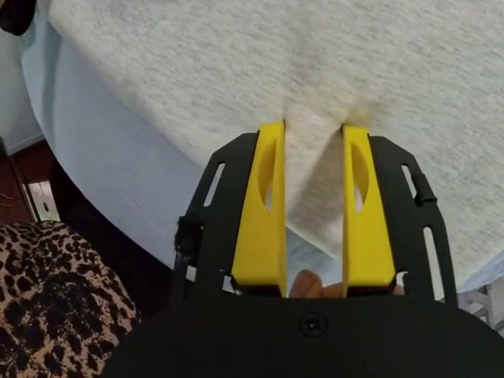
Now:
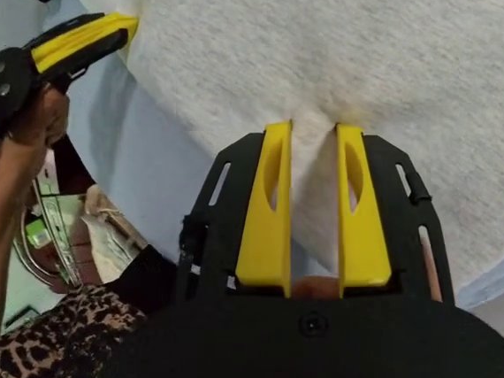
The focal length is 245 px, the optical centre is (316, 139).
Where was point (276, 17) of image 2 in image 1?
[267, 24]
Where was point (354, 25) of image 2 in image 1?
[350, 25]
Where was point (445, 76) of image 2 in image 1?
[445, 67]
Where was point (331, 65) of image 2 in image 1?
[330, 69]
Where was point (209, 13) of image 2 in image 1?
[194, 28]
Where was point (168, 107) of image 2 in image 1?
[164, 129]
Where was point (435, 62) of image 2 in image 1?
[435, 54]
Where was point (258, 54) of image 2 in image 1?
[253, 65]
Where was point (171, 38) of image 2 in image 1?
[158, 58]
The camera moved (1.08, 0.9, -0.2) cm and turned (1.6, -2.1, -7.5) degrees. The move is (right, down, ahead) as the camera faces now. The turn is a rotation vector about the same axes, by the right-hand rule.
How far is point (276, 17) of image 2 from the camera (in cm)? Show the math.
In image 1: (267, 24)
Lens distortion: too large to triangulate
Estimated depth: about 15.8 cm
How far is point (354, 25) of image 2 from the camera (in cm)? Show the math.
In image 1: (350, 25)
Lens distortion: too large to triangulate
Estimated depth: about 14.1 cm
